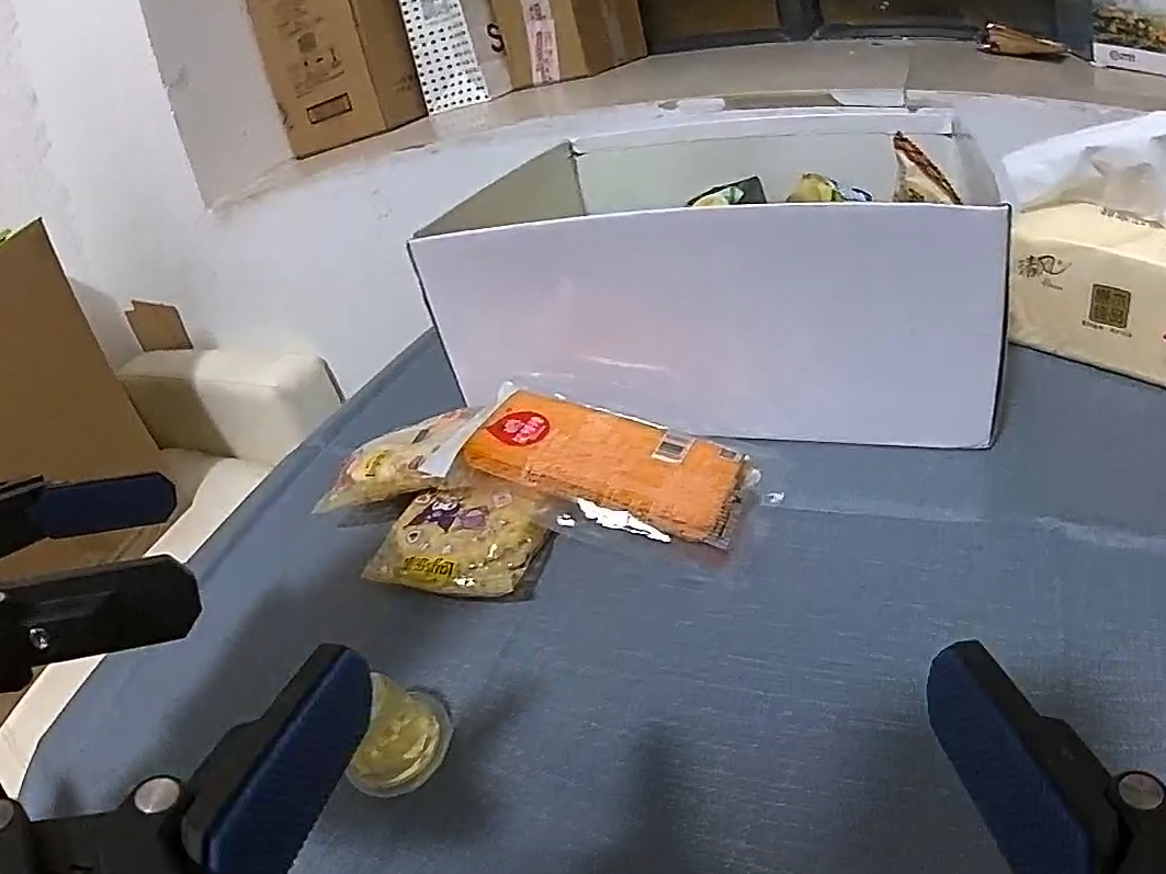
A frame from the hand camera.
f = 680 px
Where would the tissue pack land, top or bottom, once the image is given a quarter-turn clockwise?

Bottom

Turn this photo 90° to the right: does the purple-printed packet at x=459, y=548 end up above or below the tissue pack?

Above

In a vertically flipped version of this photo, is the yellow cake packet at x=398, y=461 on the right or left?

Left

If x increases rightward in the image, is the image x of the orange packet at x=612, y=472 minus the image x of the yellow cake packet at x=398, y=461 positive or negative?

Positive

